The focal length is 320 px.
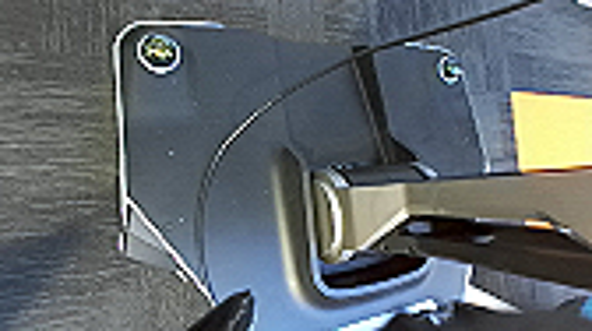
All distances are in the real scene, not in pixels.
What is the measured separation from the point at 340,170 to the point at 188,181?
0.651 ft

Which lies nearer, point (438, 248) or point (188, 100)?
point (438, 248)

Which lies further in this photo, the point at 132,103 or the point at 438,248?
the point at 132,103

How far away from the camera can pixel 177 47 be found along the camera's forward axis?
0.430m

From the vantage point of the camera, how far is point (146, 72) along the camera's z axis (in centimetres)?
41.6

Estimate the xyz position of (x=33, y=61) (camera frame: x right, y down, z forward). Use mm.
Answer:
(-491, -214, 597)

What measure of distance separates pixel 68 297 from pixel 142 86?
1.507ft

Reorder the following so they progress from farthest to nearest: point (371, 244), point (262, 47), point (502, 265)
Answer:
point (262, 47) > point (371, 244) > point (502, 265)

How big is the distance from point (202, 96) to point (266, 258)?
0.782ft

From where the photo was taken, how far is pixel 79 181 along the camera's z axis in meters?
0.615

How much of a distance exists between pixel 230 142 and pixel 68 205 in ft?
1.304

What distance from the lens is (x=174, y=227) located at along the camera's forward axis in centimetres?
38.9

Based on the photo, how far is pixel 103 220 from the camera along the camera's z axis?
0.628 meters

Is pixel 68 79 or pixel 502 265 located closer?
pixel 502 265

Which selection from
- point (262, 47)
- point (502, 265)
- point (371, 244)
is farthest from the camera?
point (262, 47)

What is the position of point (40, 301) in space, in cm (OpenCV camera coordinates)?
(-46.5, 23.5, 58.1)

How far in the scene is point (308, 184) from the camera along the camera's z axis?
0.426 m

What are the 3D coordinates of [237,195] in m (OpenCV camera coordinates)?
(-0.073, 0.029, 0.427)

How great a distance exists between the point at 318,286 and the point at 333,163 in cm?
20.0

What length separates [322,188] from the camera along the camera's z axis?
41.2cm

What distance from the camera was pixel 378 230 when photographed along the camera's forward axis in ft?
1.096

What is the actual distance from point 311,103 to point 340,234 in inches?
10.08

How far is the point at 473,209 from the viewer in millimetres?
244
